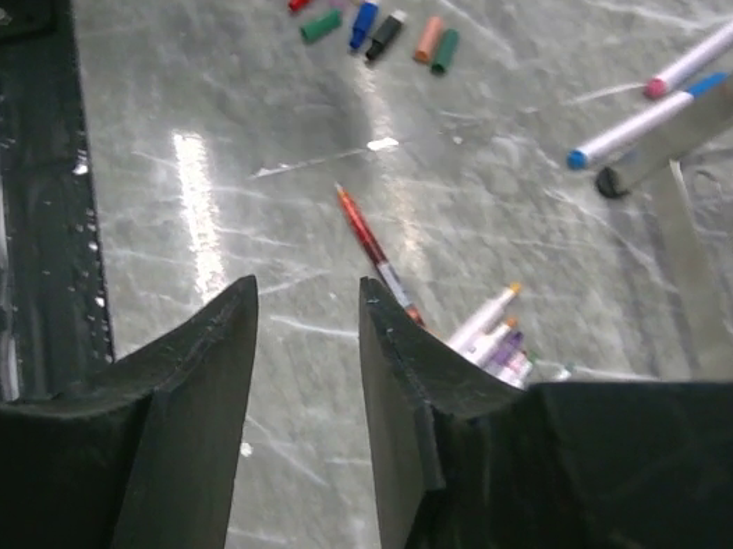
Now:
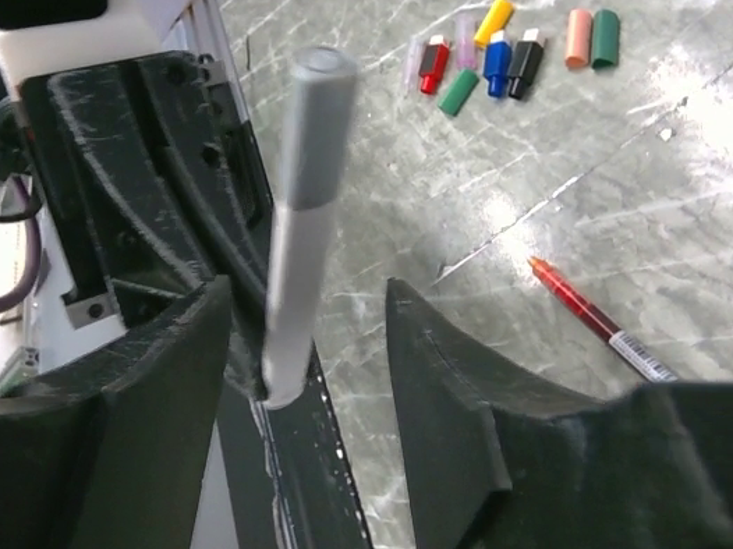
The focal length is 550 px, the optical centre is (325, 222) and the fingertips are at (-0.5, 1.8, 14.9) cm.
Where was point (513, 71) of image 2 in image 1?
[376, 35]
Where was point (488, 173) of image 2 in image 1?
[323, 106]
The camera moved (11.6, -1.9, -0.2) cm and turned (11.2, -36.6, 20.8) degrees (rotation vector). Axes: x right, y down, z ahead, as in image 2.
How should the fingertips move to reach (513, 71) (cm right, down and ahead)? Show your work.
Match in image 1: (376, 35)
Lens distortion: small
Without the rotation = (376, 35) rotated by (-11.2, 36.6, -20.8) degrees = (714, 36)
Parallax in x = 714 - 513 = 201 px
Pixels from centre = 714 - 325 = 389 px
Depth = (focal length × move right - pixels from centre × move ahead) / parallax = (550 × 11.6 - 389 × (-0.2)) / 201 = (6380 - (-77.8)) / 201 = 6457.8 / 201 = 32.1 cm
Right of the camera ≈ 11.1 cm
Down from the camera ≈ -8.9 cm
Offset = (right, down, depth) - fingertips = (11.1, -8.9, 32.1) - (-0.5, 1.8, 14.9) = (11.6, -10.7, 17.2) cm
If I closed now, would that point be between the fingertips? no
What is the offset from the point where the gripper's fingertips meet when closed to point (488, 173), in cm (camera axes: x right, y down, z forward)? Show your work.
Match in image 1: (323, 106)
Lens distortion: small
Without the rotation = (323, 106) rotated by (-11.2, 36.6, -20.8) degrees = (683, 141)
Parallax in x = 683 - 488 = 195 px
Pixels from centre = 683 - 325 = 358 px
Depth = (focal length × move right - pixels from centre × move ahead) / parallax = (550 × 11.6 - 358 × (-0.2)) / 195 = (6380 - (-71.6)) / 195 = 6451.6 / 195 = 33.1 cm
Right of the camera = (x - centre x) × depth / focal length = (488 - 325) × 33.1 / 550 = 9.8 cm
Down from the camera = (y - centre y) × depth / focal length = (173 - 222) × 33.1 / 550 = -2.9 cm
Offset = (right, down, depth) - fingertips = (9.8, -2.9, 33.1) - (-0.5, 1.8, 14.9) = (10.3, -4.7, 18.2) cm
If I closed now, would that point be between the fingertips? no
